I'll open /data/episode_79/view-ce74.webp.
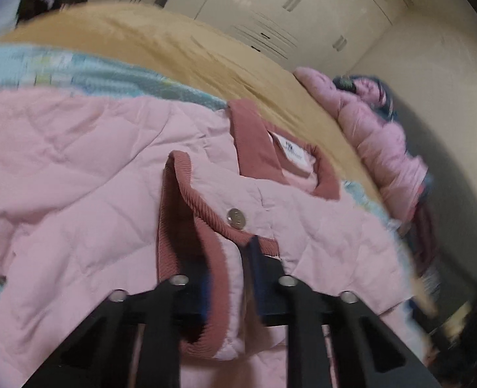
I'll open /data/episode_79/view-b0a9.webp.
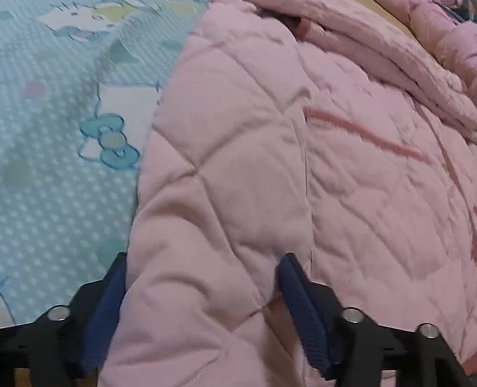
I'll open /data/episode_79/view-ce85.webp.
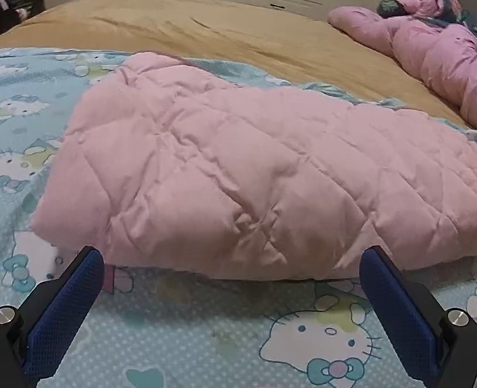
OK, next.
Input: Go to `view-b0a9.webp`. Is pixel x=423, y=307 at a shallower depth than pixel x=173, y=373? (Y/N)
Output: N.
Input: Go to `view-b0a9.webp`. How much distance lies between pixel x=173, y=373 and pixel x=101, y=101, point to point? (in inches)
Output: 5.8
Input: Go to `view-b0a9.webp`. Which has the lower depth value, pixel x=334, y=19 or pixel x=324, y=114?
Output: pixel x=324, y=114
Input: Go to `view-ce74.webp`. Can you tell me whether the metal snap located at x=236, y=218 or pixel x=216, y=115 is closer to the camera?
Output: metal snap located at x=236, y=218
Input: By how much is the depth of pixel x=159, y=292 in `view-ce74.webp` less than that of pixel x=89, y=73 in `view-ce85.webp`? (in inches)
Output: 17.6
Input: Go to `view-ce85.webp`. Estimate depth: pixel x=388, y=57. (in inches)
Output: 50.8
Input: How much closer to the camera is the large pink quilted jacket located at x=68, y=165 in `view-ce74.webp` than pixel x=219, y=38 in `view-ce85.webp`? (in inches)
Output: 28.6
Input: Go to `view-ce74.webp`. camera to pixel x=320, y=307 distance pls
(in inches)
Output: 2.5
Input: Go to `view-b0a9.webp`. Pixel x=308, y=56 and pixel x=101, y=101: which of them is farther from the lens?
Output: pixel x=308, y=56
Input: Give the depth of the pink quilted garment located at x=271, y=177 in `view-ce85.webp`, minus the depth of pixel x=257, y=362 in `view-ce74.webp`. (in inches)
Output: 4.9
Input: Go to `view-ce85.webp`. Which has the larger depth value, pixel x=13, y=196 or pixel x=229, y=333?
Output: pixel x=13, y=196
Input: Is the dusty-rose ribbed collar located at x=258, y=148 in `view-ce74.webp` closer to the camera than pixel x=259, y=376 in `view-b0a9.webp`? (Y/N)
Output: N.
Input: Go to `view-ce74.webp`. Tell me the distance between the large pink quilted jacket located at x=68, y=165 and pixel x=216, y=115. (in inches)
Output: 6.9
